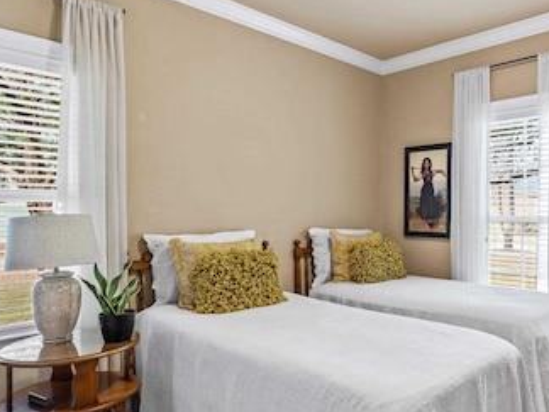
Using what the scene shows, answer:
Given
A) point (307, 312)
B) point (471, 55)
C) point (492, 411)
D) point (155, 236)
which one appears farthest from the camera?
point (471, 55)

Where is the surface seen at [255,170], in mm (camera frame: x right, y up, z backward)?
(-118, 284, -3846)

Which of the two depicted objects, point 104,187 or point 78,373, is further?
point 104,187

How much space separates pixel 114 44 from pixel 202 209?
1.18 metres

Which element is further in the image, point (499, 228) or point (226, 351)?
point (499, 228)

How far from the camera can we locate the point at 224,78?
3679 mm

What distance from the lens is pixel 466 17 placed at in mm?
3475

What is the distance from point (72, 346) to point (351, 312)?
1414mm

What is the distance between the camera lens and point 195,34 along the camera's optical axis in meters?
3.54

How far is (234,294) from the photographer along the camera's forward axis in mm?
2917

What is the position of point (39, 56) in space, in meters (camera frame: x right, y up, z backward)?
(-1.27, 0.84, -3.00)

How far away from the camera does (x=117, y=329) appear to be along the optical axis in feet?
8.38

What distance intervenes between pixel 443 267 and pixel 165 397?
261cm

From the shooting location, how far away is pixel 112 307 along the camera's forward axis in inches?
103

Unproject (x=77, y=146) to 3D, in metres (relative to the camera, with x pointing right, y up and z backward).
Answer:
(-1.08, 0.34, -3.00)

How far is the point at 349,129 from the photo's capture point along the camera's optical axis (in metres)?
4.51

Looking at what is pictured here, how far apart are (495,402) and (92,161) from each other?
2.53m

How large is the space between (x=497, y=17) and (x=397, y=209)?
1.99 metres

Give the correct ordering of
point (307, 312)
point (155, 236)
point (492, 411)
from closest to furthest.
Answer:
point (492, 411) < point (307, 312) < point (155, 236)

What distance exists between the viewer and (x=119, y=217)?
310 centimetres

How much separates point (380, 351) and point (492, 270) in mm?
2221

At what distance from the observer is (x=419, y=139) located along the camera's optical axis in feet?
14.3
